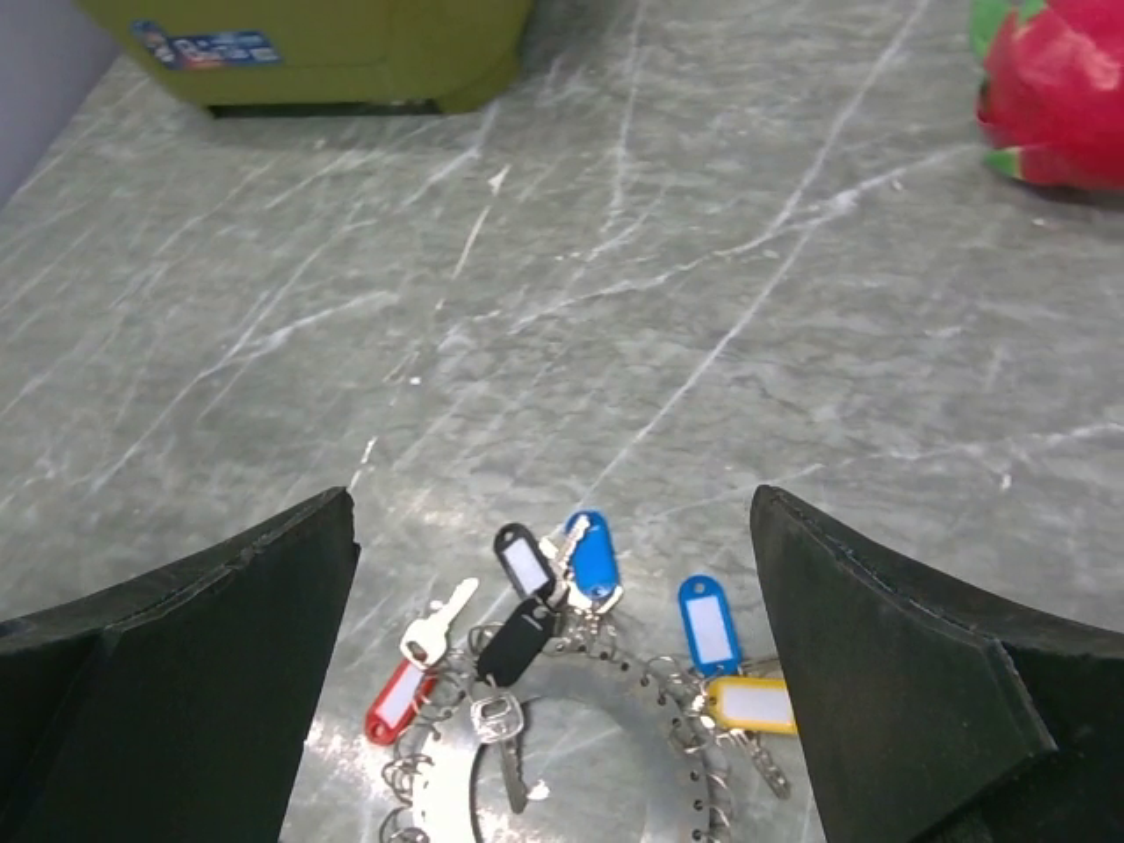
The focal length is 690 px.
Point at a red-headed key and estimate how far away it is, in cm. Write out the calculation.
Location: (392, 712)
Edges: (372, 741), (420, 670)
Span in the image = √((420 − 372)² + (741 − 670)²) = 86 px
True span ≈ 4.3 cm
Distance from the camera = focal length × true span / span in the image = 690 × 4.3 / 86 = 34.5 cm
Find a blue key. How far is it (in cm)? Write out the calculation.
Location: (708, 622)
Edges: (698, 577), (720, 675)
Span in the image = √((720 − 698)² + (675 − 577)²) = 100 px
True span ≈ 4.6 cm
Distance from the camera = focal length × true span / span in the image = 690 × 4.6 / 100 = 31.7 cm
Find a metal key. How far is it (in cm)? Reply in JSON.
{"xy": [424, 645], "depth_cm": 36.3}
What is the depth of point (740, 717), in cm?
30.5
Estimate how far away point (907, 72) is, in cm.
43.5
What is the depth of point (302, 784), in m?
0.352
